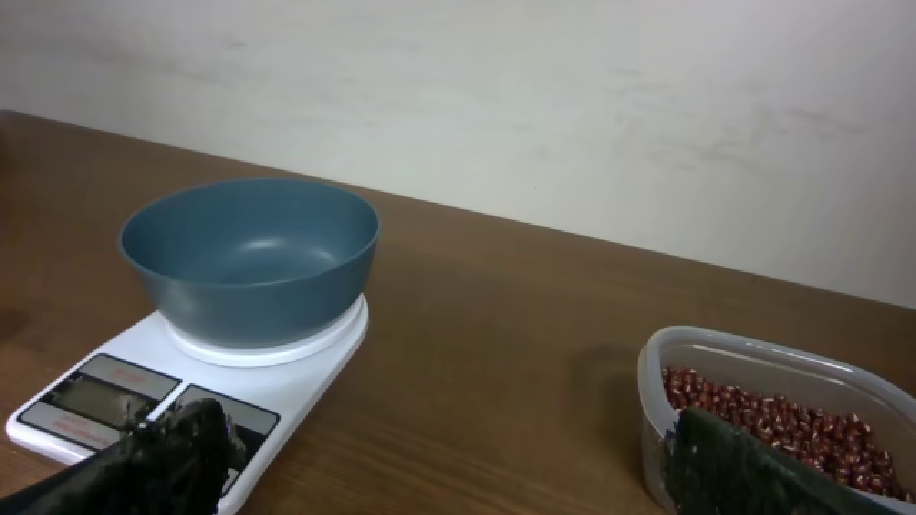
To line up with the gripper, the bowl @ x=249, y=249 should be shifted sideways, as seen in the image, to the right.
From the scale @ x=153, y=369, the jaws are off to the right as seen in the photo.
